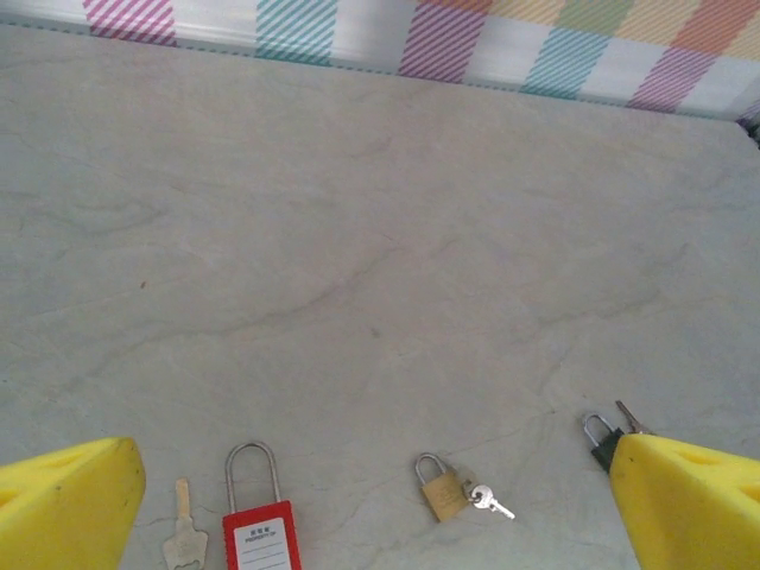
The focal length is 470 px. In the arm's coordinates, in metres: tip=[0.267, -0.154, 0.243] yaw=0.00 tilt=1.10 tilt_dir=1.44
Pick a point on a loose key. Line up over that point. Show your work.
Loose key: at (182, 545)
Where the gripper would land: (280, 569)
Offset right in the image ≈ -0.057 m
Offset up in the image ≈ 0.010 m
Image right, in the arm's axes = (cos(yaw), sin(yaw)) = (cos(0.00), sin(0.00)) = (1.000, 0.000)
Image up, in the arm's axes = (-sin(yaw), cos(yaw)) = (0.000, 1.000)
Move = offset right × image right + offset up × image up = -0.057 × (1.000, 0.000) + 0.010 × (0.000, 1.000) = (-0.057, 0.010) m
Target = tip + move = (0.267, -0.154) + (-0.057, 0.010) = (0.210, -0.144) m
Distance to move = √((-0.057)² + 0.010²) = 0.058 m
Lined up before the move (within 0.02 m)? 0.058 ≥ 0.02, so no
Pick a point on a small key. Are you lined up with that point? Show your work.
Small key: at (487, 505)
Where the gripper would land: (280, 569)
Offset right in the image ≈ 0.133 m
Offset up in the image ≈ 0.039 m
Image right, in the arm's axes = (cos(yaw), sin(yaw)) = (cos(0.00), sin(0.00)) = (1.000, 0.000)
Image up, in the arm's axes = (-sin(yaw), cos(yaw)) = (0.000, 1.000)
Move = offset right × image right + offset up × image up = 0.133 × (1.000, 0.000) + 0.039 × (0.000, 1.000) = (0.133, 0.039) m
Target = tip + move = (0.267, -0.154) + (0.133, 0.039) = (0.400, -0.115) m
Distance to move = √(0.133² + 0.039²) = 0.139 m
Lined up (within 0.02 m)? 0.139 ≥ 0.02, so no
